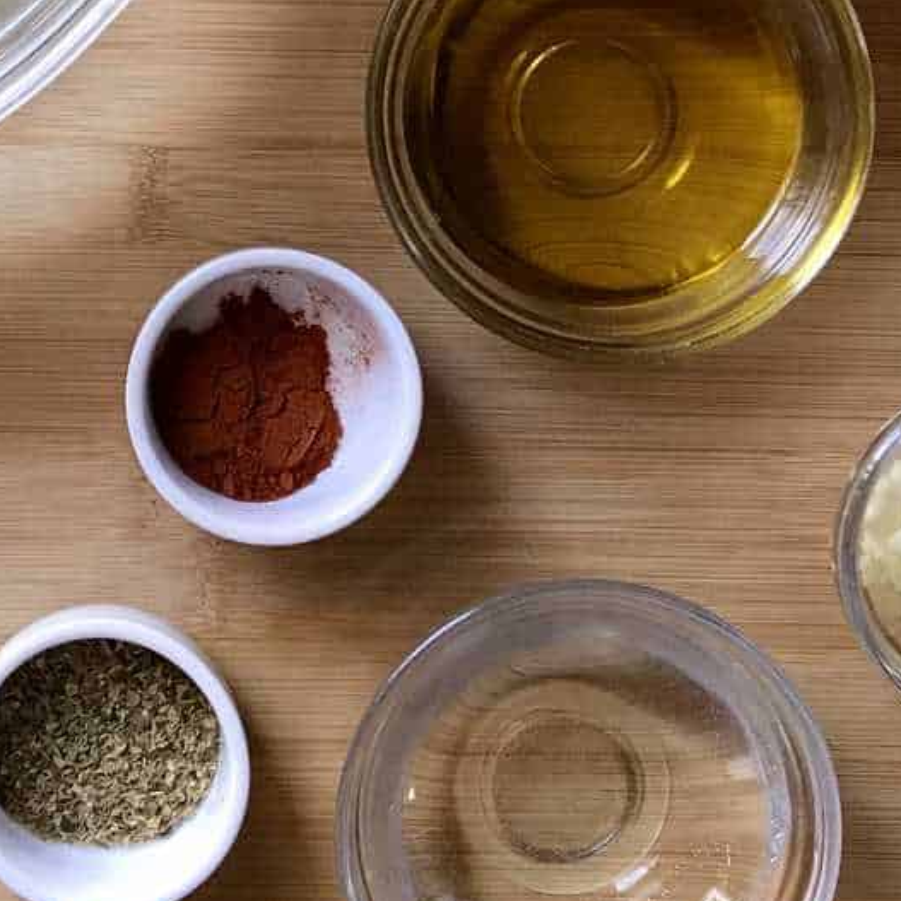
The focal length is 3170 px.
Q1. Please report the distance between the lens and the small glass bowl of olive oil at 621,110. [mm]
A1. Roughly 620 mm

Q2. Please report the distance between the lens and the clear glass bowl of water at 587,833. [mm]
A2. Roughly 631 mm

Q3. Please report the distance between the lens and the small white bowl of paprika at 274,397. [mm]
A3. Roughly 603 mm

Q4. Please report the distance between the lens and point 506,628. [mm]
A4. Roughly 611 mm

Q5. Please report the distance between the lens and point 556,703. [mm]
A5. Roughly 629 mm

Q6. Please report the distance between the lens and point 147,855. [mm]
A6. Roughly 604 mm

